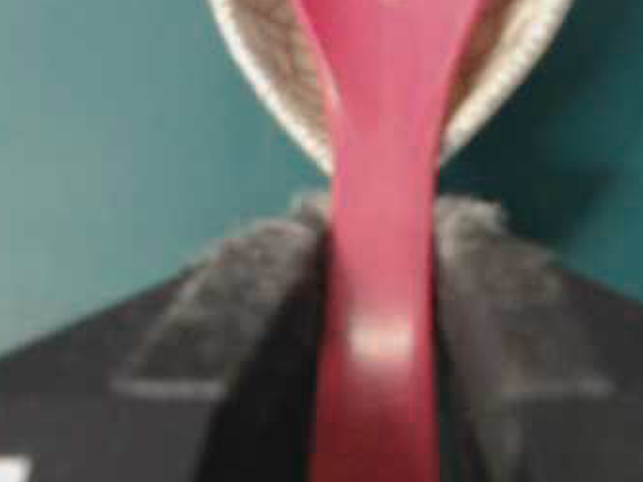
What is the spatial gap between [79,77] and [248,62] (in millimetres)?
45

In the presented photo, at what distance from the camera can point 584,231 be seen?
0.20 m

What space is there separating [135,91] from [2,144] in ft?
0.08

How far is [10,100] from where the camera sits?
0.22 metres

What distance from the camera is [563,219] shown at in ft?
0.65

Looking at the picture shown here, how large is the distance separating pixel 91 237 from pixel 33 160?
0.02 metres

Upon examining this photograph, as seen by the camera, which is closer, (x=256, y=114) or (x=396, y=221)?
(x=396, y=221)

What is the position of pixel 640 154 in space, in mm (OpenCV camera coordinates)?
(52, -14, 202)

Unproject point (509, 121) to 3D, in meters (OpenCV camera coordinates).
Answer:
(0.032, -0.020, 0.207)

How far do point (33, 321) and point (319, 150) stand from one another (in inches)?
2.18

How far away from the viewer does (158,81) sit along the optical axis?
0.22 meters

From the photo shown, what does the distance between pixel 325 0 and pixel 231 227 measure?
0.04 meters

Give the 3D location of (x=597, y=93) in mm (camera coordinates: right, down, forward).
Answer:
(47, -25, 208)

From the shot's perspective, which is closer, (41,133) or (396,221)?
(396,221)

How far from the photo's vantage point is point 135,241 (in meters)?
0.20

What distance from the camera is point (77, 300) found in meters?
0.20

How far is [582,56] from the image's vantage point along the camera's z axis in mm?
211

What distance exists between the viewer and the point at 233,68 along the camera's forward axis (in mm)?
218

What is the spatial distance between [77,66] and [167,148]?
2.4 centimetres

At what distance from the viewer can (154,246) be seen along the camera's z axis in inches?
8.05
